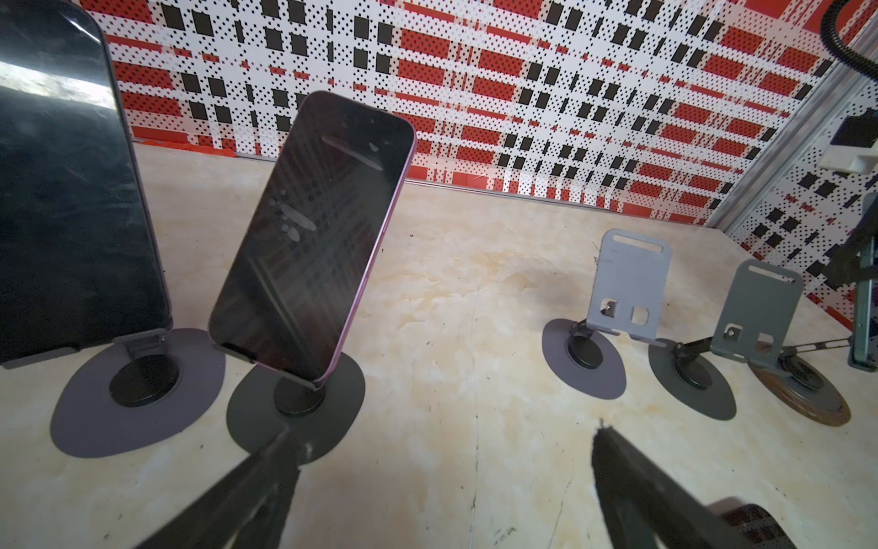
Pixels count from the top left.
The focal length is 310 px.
Compared with the jaws, the purple-grey round-based stand at (96, 427) is off to the left.
In this image, the grey round-based stand at (318, 424) sits on the gripper's left.
In the photo, the purple-edged phone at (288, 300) is found to the left of the gripper.
